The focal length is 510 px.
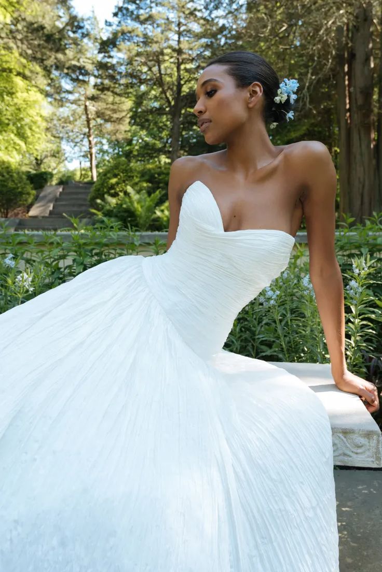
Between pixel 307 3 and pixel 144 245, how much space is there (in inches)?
313

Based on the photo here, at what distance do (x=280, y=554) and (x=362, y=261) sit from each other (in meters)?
2.16

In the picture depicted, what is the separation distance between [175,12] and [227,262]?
61.6 feet

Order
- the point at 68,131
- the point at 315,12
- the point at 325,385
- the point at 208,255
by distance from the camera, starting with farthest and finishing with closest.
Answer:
the point at 68,131 → the point at 315,12 → the point at 325,385 → the point at 208,255

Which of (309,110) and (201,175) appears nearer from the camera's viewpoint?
(201,175)

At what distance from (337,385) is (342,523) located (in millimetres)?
761

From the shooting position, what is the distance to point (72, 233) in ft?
12.5

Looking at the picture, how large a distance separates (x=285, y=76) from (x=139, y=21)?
9993 millimetres

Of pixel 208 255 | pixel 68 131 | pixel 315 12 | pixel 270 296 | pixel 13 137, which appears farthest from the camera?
pixel 68 131

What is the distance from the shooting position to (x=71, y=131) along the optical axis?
33844 millimetres

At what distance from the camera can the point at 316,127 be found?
674 inches

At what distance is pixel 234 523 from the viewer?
112 centimetres

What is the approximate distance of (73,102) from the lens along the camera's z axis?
83.9 ft

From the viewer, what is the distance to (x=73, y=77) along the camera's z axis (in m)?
22.9

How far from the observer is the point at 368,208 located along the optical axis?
1153cm

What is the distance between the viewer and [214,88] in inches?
69.6

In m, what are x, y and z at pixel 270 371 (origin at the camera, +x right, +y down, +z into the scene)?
(0.28, 0.30, 1.78)

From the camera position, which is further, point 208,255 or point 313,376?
point 313,376

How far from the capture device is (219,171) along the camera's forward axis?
6.17 feet

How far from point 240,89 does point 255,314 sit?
1798 millimetres

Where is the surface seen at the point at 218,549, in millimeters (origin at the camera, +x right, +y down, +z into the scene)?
(57, 551, 1058)

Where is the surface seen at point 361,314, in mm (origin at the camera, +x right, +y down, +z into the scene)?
(1174, 198, 3486)

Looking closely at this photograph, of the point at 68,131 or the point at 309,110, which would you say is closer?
the point at 309,110
